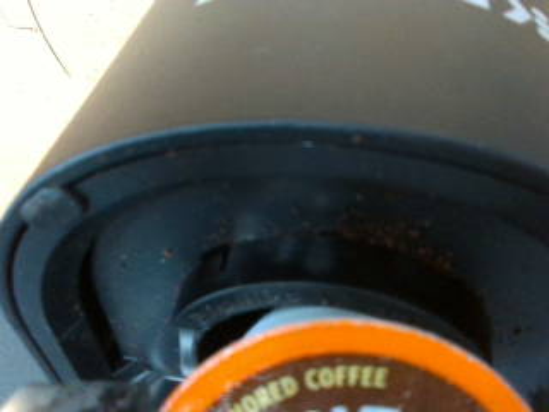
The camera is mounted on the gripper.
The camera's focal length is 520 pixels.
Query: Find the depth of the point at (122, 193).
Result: 6.8 cm
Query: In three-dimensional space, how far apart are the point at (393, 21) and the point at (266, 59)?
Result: 1.9 cm
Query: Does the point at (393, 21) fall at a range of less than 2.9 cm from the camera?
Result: no
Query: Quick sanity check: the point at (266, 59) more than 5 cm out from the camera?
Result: yes
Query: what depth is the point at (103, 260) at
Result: 9.5 cm
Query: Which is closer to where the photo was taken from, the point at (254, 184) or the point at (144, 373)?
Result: the point at (254, 184)
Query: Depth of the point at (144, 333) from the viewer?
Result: 11.5 cm
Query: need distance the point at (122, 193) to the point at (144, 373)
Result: 7.4 cm
